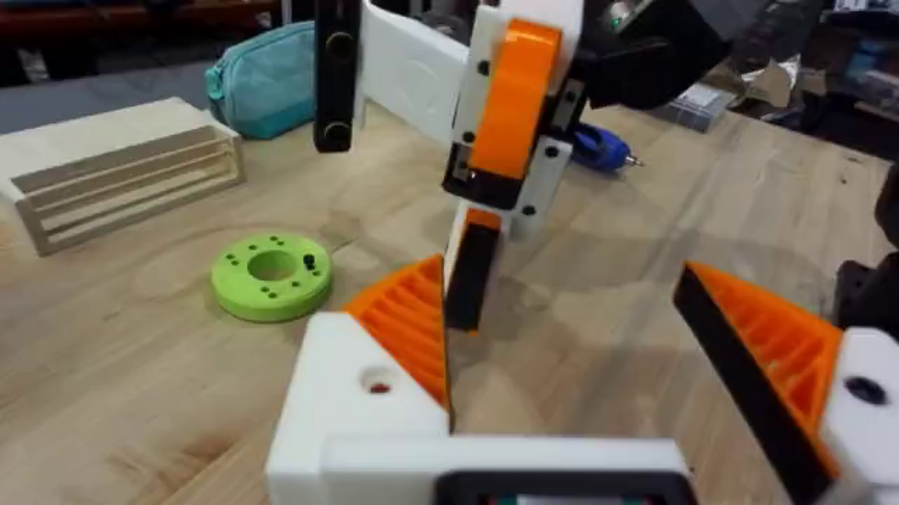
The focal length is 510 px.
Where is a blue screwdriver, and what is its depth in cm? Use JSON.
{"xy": [604, 147], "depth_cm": 60.3}
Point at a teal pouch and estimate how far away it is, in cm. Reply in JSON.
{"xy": [266, 77], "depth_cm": 57.8}
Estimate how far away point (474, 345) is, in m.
0.38
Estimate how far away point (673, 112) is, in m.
0.79
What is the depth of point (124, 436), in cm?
29.3
